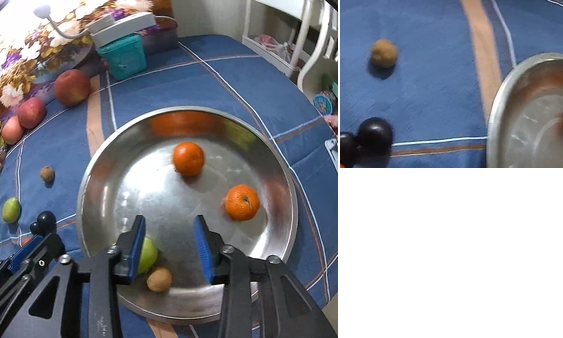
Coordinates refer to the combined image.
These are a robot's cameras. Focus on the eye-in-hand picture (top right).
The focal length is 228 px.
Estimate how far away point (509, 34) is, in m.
0.234
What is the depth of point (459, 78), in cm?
20.4
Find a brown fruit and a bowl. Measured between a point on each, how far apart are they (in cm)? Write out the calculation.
Brown fruit: at (384, 53), depth: about 18.0 cm
Bowl: at (498, 116), depth: about 16.5 cm
Offset across the image: about 10.3 cm
Depth offset = 18.0 - 16.5 = 1.5 cm
Total distance = sqrt(offset across the image^2 + depth offset^2) = sqrt(10.3^2 + 1.5^2) = 10.4 cm
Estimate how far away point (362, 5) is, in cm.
21.5
